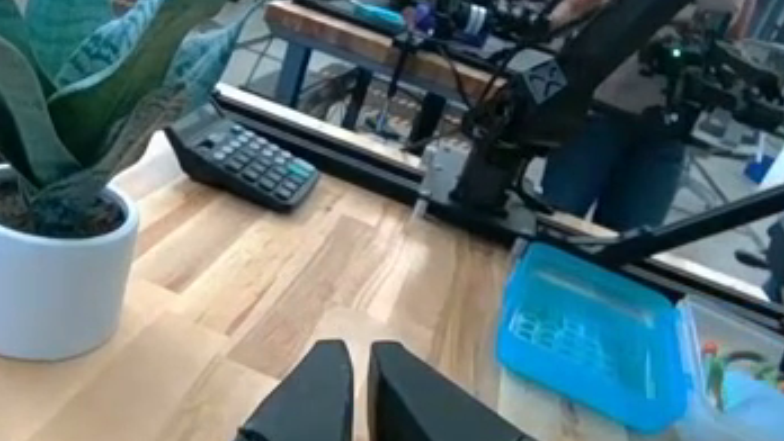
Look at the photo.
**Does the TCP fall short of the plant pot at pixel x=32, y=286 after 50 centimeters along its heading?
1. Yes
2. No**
2. No

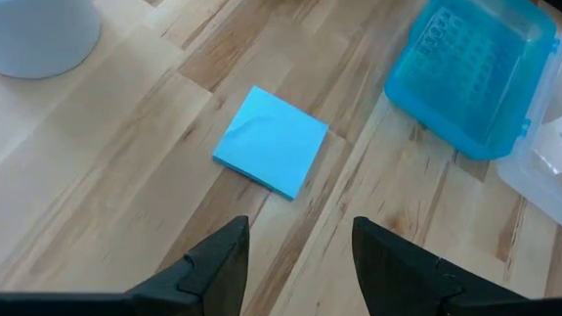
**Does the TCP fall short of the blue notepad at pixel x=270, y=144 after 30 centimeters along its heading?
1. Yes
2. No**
2. No

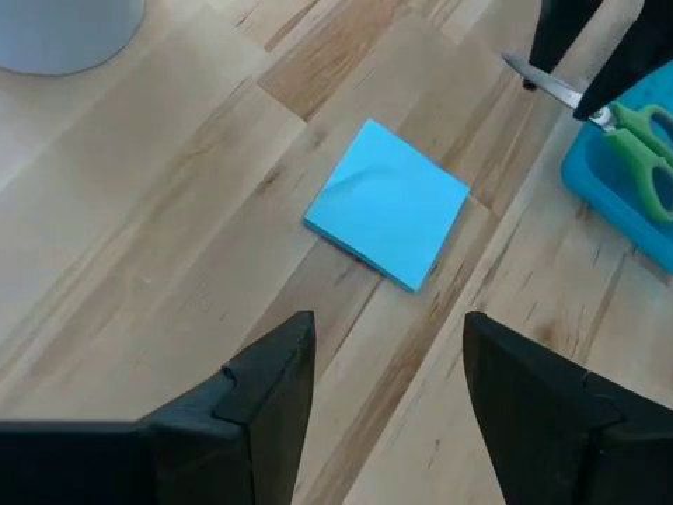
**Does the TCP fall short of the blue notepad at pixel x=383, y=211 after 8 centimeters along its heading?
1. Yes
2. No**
1. Yes

